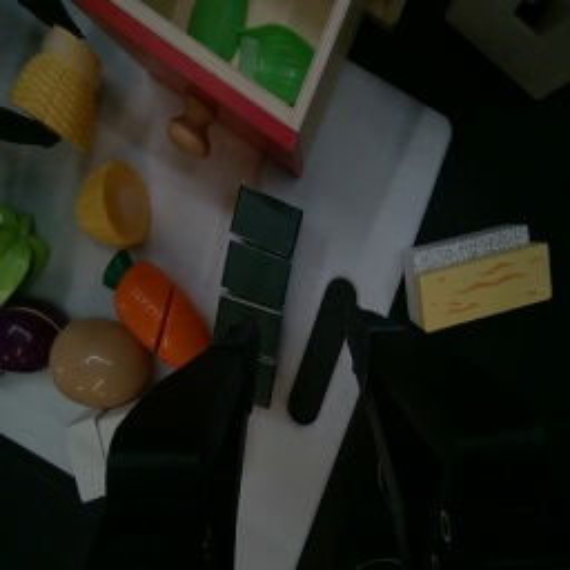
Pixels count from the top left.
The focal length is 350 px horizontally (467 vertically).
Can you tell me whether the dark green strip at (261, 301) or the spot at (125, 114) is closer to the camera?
the dark green strip at (261, 301)
